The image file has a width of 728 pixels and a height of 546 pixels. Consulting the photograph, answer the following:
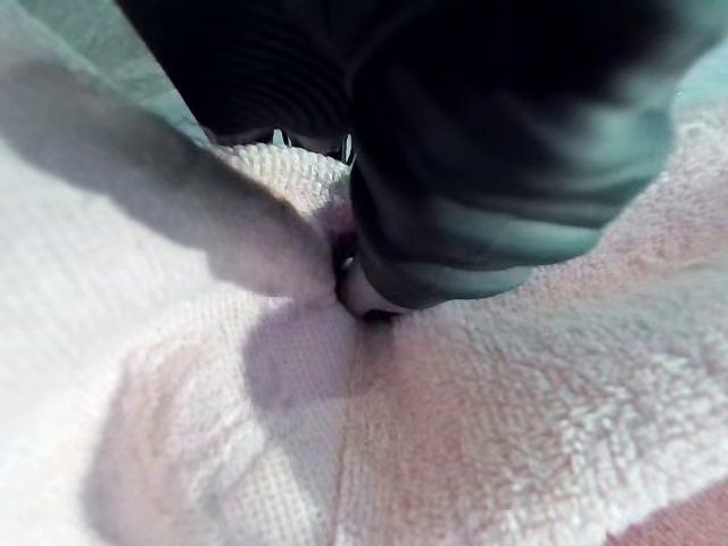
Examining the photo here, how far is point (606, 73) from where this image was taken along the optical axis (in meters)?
0.044

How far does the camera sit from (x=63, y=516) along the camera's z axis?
10.0 cm

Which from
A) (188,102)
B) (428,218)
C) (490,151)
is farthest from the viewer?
(188,102)

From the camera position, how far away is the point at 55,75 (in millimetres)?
85

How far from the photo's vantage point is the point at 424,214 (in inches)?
3.13

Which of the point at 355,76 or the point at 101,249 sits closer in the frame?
the point at 355,76

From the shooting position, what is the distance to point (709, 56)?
0.043 m

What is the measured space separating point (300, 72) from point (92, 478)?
12.8cm

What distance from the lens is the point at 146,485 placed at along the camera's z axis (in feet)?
0.314

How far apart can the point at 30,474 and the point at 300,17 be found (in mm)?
137

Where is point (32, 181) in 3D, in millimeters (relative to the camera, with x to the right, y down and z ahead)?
(-85, -26, 85)

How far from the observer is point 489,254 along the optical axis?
0.080 m

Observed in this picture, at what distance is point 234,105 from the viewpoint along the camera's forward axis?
117mm

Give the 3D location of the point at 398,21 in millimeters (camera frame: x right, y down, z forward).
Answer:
(4, -41, 52)

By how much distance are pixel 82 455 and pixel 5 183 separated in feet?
0.251

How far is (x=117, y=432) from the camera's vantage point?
97 mm

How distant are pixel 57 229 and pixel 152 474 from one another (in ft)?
0.234

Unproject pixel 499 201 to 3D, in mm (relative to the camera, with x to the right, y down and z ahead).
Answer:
(24, -16, 64)

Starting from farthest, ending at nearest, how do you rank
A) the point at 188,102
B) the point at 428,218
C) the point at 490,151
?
1. the point at 188,102
2. the point at 428,218
3. the point at 490,151

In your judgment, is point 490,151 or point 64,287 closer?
point 490,151

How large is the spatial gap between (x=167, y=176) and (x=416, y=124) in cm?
8.4

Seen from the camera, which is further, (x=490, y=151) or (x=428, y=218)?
(x=428, y=218)

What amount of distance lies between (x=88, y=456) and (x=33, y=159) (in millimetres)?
83
